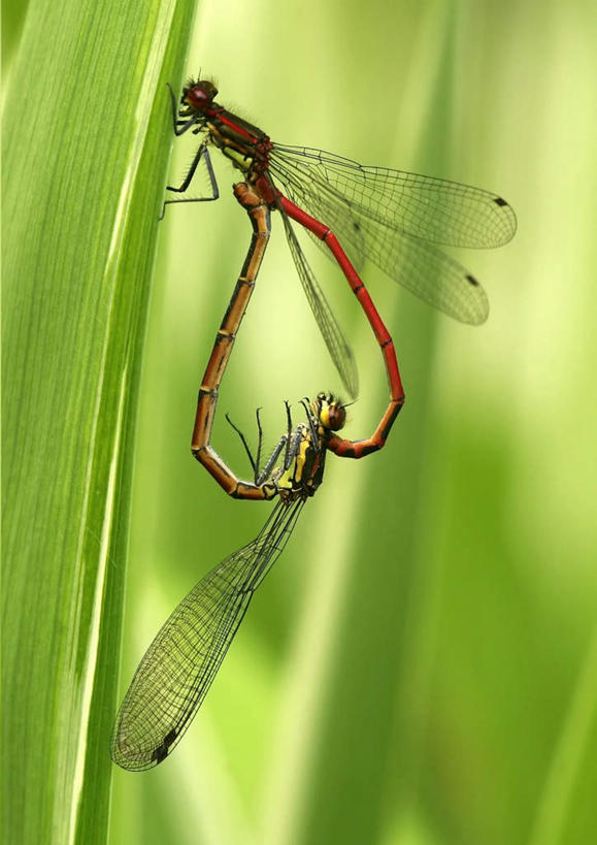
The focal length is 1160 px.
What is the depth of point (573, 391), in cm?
9.1
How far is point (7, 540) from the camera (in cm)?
5.8
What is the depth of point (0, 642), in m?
0.06
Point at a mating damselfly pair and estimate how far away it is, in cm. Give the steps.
Pixel: (302, 451)
Edge pixels: (153, 766), (369, 167)
Apparent size = sqrt((369 - 153)**2 + (766 - 167)**2) = 637 px
Real size ~ 4.7 cm
Distance = focal length * real size / apparent size = 1160 * 4.7 / 637 = 8.6 cm
